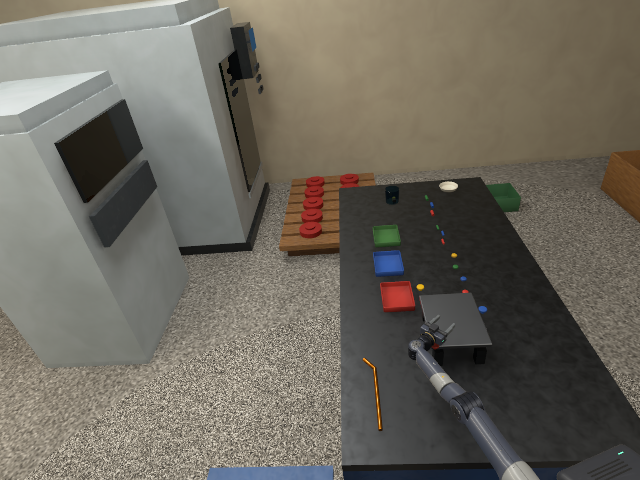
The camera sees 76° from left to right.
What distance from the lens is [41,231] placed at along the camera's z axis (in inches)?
102.63

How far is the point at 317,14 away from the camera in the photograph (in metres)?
4.628

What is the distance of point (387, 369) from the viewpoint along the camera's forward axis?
2014 mm

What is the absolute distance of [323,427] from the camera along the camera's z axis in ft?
8.900

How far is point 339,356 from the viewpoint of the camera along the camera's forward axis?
3183mm

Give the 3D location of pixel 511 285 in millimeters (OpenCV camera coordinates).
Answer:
(1134, 269, 2407)

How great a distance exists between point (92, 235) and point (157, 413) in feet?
4.420

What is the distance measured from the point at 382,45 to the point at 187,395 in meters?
4.239

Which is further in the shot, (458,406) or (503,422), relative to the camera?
(503,422)

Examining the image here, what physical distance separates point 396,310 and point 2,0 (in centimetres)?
565.4

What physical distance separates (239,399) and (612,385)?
227.0 centimetres

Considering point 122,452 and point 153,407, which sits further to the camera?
point 153,407

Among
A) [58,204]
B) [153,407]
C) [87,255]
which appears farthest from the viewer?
[153,407]

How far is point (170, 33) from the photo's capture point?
329.0 centimetres

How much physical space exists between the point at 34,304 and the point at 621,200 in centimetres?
565.3

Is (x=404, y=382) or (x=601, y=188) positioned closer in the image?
(x=404, y=382)

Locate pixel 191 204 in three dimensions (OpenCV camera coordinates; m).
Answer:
(-1.327, -0.367, 4.196)

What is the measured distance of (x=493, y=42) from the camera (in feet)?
15.517

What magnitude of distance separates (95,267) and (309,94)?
11.213ft

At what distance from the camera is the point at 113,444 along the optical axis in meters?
2.773

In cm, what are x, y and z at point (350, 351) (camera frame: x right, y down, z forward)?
(16.0, 58.5, 213.0)

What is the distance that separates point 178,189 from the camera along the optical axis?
410.1cm

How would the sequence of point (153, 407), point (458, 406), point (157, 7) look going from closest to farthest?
1. point (458, 406)
2. point (153, 407)
3. point (157, 7)
